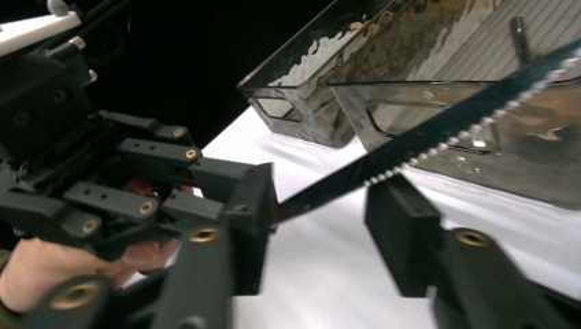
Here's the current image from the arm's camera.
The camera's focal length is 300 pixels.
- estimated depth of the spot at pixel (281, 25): 1.157 m
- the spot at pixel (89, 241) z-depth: 0.116 m
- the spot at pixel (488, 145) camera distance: 0.152 m
